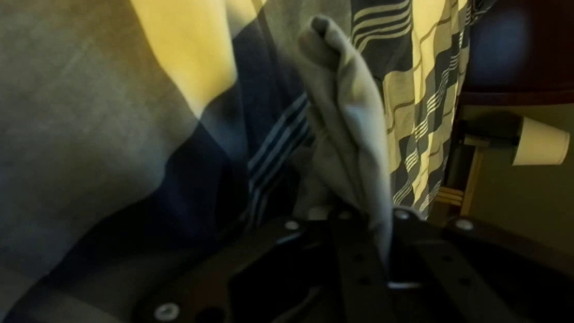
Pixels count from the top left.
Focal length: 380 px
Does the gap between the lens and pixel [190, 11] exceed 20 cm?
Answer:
no
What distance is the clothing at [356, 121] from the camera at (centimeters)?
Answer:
12.1 cm
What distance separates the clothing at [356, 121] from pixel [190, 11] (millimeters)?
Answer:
65 mm
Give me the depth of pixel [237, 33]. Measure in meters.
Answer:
0.168 m
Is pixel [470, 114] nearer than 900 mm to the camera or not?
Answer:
no
